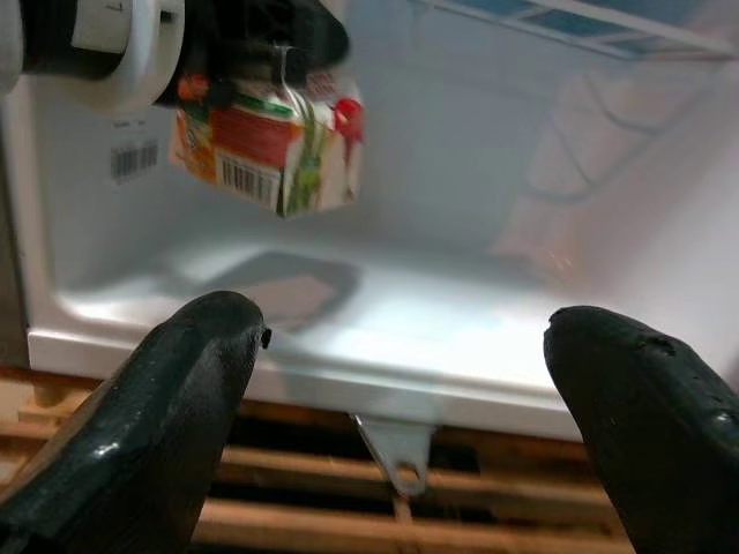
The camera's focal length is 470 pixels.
How far does the surface at [159, 270] lie from the point of view of this shot?
Options: 6 inches | 10 inches
10 inches
What distance is there between the fridge floor located at [381, 312] and the carton located at [273, 144]?
Options: 7 inches | 5 inches | 10 inches
5 inches
Camera-to-fridge floor located at [381, 312] range?
Options: 18 inches | 11 inches
11 inches
What's the camera's distance to the surface at [248, 360]?
Options: 6 inches | 4 inches | 2 inches
4 inches
Give me the range from the camera to the surface at [104, 136].
Options: 9 inches | 5 inches
9 inches
I want to know how far the surface at [536, 486] is from the camera.
Options: 10 inches | 18 inches
10 inches
